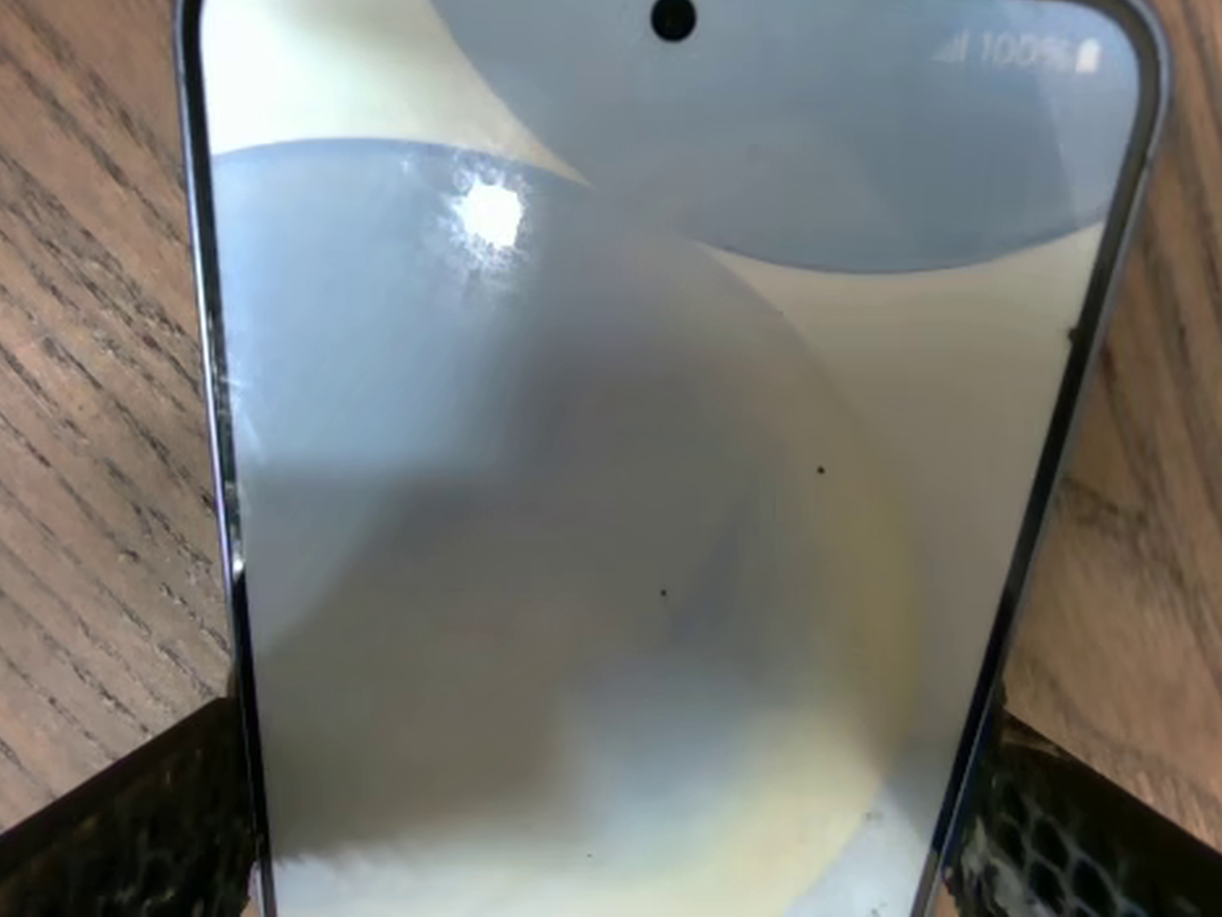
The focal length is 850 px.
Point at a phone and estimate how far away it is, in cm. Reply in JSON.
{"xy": [659, 239], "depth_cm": 6.7}
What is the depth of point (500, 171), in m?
0.065
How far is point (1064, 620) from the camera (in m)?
0.093
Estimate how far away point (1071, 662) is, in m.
0.095
